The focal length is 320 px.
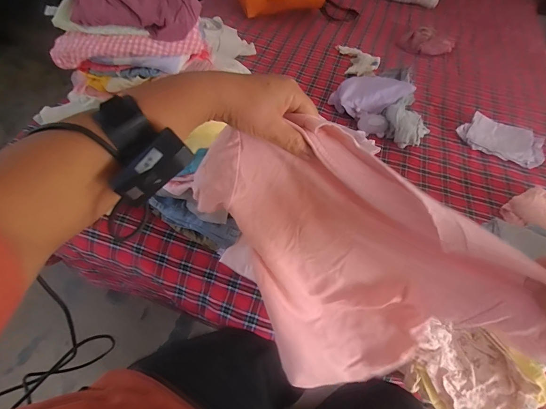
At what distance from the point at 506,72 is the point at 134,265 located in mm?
1407

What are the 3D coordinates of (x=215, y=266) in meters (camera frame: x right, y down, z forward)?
(-0.112, 0.119, 0.602)

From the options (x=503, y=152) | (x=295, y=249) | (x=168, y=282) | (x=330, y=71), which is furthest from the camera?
(x=330, y=71)

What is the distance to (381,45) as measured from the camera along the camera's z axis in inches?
50.43

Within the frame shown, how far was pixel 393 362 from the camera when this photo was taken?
0.440m

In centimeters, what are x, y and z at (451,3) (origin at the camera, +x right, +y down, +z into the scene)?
(86.2, -97.9, 161.3)

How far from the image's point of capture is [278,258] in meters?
0.399

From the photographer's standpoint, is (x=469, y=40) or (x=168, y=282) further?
(x=469, y=40)

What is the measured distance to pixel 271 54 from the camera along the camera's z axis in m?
1.145

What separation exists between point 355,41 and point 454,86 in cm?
41.2

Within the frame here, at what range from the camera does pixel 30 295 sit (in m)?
0.911

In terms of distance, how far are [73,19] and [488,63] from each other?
1377 millimetres

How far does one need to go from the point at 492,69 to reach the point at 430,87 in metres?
0.309

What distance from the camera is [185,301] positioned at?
1.980 feet

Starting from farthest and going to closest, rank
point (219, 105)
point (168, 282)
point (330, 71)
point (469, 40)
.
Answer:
1. point (469, 40)
2. point (330, 71)
3. point (168, 282)
4. point (219, 105)

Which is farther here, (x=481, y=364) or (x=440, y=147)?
(x=440, y=147)

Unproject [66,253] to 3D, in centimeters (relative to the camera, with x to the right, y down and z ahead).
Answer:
(-43.8, 10.3, 64.9)

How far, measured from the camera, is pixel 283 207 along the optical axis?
379mm

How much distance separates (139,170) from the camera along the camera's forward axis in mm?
250

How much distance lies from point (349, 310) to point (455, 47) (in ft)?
4.241

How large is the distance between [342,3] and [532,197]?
1277mm

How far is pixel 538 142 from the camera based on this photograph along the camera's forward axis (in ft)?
3.097
